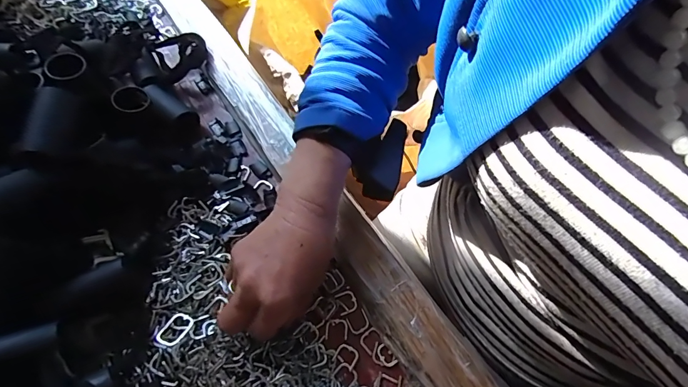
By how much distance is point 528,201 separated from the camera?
17.6 cm

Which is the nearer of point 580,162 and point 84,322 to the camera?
point 580,162

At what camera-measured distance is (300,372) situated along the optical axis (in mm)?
293

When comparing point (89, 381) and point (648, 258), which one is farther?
point (89, 381)

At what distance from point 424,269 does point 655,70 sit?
0.330 meters

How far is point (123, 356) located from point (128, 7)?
1.440 feet

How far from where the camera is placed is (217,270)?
1.119 ft

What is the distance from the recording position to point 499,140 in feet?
0.597

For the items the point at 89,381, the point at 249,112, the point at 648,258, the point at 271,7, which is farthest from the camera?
the point at 271,7

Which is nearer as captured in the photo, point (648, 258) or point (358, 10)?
point (648, 258)

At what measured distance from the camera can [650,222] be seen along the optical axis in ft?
0.467

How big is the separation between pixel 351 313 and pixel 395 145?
0.148 metres

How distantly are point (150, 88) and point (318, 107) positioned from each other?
233mm

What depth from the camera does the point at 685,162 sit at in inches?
5.26

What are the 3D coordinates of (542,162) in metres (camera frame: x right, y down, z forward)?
(0.092, -0.015, 0.166)

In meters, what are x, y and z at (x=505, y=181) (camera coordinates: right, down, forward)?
(0.083, -0.006, 0.185)

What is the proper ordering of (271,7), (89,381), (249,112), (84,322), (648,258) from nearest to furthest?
(648,258)
(89,381)
(84,322)
(249,112)
(271,7)

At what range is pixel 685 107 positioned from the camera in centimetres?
13.1

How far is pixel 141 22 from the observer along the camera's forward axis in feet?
1.648

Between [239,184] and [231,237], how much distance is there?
0.187 feet

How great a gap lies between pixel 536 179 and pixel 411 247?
0.281 metres

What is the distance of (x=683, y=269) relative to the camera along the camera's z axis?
13.6 centimetres

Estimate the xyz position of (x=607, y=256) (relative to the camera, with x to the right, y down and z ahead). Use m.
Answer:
(0.116, 0.028, 0.155)
